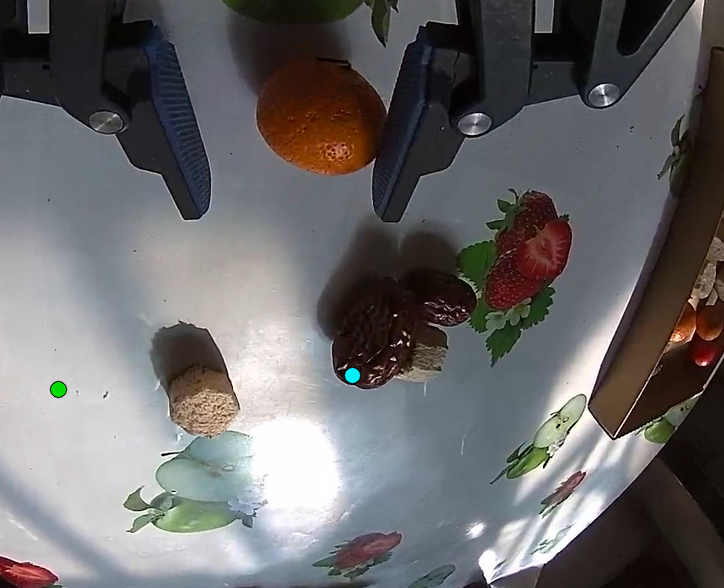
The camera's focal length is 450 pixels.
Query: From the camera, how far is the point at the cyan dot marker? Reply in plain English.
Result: The z-distance from the camera to the point at the cyan dot marker is 17.1 centimeters.
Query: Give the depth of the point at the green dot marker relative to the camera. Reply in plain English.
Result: The point at the green dot marker lies at roughly 14.2 centimeters from the camera.
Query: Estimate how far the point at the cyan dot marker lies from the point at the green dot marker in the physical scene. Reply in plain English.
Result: The distance from the point at the green dot marker to the point at the cyan dot marker is 11.7 centimeters.
